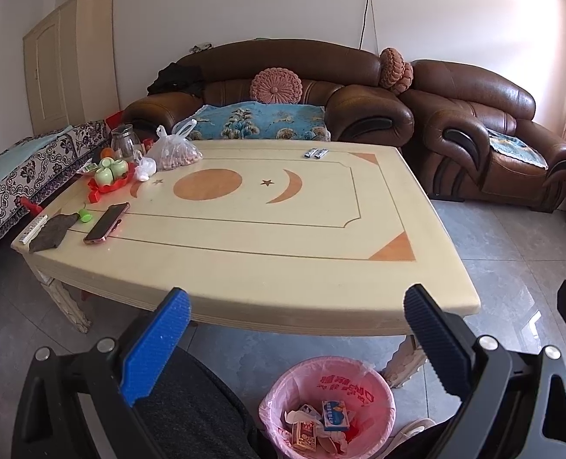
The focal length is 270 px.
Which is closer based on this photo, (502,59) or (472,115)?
(472,115)

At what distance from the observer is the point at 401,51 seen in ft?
5.40

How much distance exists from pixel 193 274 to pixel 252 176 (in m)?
0.39

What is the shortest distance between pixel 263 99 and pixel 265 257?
58.13 inches

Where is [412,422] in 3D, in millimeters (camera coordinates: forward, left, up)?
(560, -366, -578)

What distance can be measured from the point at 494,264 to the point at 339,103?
1186 mm

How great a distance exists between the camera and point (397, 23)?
1.51 metres

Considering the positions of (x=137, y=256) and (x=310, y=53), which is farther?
(x=310, y=53)

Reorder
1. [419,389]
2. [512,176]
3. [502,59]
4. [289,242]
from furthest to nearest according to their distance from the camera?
[502,59]
[512,176]
[419,389]
[289,242]

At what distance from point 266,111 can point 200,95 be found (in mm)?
671

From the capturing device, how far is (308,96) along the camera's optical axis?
66.89 inches

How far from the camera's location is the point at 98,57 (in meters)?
1.79

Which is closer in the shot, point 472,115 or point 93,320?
point 93,320

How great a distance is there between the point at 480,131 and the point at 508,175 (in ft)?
1.16

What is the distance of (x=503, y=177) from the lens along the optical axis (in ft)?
3.99

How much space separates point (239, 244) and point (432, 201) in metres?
1.41

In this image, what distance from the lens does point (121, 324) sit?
0.86m

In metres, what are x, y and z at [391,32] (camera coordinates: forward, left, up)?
(1.570, -0.852, 1.581)

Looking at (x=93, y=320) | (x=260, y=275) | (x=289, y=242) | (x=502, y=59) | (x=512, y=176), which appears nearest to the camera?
(x=260, y=275)

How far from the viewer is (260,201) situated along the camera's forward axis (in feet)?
2.17

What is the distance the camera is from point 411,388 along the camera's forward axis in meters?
0.65

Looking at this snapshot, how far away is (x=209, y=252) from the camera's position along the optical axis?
51.5 centimetres

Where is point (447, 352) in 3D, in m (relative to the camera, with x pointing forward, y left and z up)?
(0.074, -0.058, -0.045)
